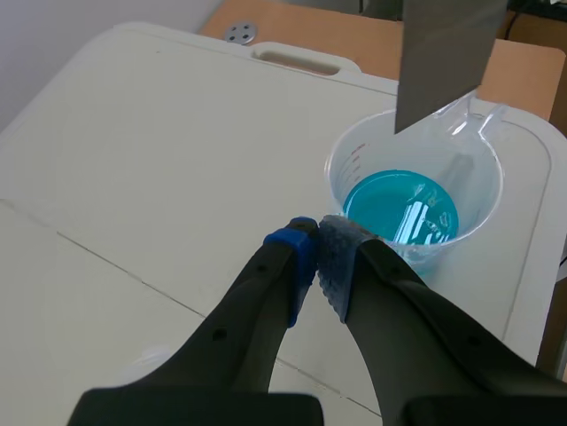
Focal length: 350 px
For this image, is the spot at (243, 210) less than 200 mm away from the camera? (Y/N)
N

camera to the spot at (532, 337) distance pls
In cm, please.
around 22 cm

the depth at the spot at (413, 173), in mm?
around 257 mm

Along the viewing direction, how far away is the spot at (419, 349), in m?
around 0.07 m

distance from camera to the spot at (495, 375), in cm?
around 6 cm

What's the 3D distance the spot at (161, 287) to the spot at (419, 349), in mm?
around 248 mm

